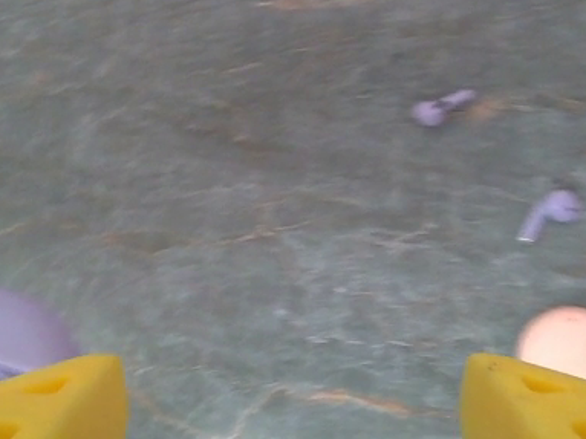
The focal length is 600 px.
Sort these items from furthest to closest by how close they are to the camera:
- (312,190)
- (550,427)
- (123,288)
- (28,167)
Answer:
1. (28,167)
2. (123,288)
3. (312,190)
4. (550,427)

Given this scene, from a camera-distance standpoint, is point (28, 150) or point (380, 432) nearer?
point (380, 432)

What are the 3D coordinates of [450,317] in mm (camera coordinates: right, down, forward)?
(82, 50, 317)

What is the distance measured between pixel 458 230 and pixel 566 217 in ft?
0.179

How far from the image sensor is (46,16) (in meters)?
0.530

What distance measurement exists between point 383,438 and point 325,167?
0.154m

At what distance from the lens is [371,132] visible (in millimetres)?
360

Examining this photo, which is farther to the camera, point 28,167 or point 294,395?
point 28,167

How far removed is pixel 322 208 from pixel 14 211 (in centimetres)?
27.4

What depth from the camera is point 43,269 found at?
456 millimetres

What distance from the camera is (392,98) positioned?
358mm

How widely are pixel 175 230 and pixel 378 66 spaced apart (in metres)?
0.174

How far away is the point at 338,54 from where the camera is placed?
38.2 cm

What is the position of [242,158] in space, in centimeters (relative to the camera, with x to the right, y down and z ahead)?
(-3.4, -4.1, 39.7)

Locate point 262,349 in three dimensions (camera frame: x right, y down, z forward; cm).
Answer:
(-1.8, 7.5, 36.1)

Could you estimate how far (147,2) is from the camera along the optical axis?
0.475 m

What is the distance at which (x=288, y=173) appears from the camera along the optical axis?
1.244ft

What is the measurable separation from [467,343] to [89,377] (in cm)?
25.9

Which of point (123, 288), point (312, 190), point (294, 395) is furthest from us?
point (123, 288)

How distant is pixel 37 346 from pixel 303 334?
0.773 ft

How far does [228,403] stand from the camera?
36.3cm

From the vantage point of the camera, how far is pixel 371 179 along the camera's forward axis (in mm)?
353

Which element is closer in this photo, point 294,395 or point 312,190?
point 294,395
